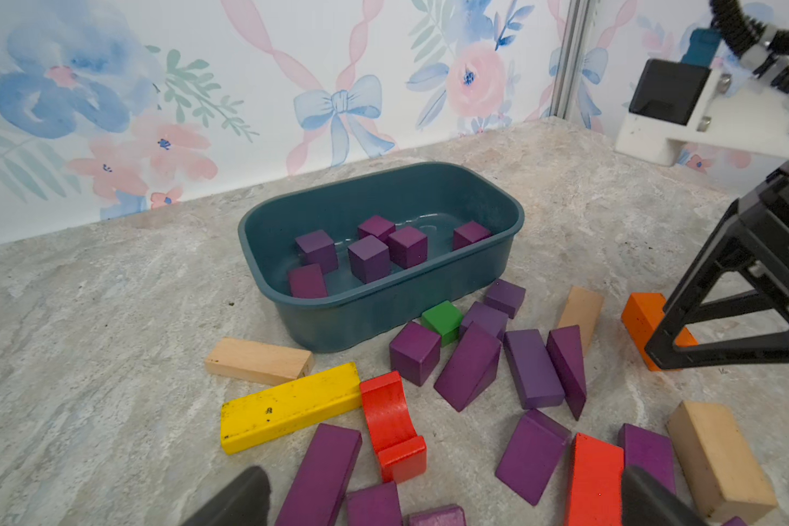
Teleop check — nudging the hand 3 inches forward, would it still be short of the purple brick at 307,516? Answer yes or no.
No.

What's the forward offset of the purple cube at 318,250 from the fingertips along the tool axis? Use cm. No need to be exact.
26

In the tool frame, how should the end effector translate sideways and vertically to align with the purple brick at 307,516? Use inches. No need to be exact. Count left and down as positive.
3, 4

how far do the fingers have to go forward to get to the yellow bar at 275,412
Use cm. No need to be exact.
11

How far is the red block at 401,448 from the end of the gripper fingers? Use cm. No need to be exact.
13

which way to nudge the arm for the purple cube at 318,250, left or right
left

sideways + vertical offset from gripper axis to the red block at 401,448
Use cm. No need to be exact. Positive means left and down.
3, 10

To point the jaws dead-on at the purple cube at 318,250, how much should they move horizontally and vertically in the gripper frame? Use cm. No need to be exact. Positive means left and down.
12, 5

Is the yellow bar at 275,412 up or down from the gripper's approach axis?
down

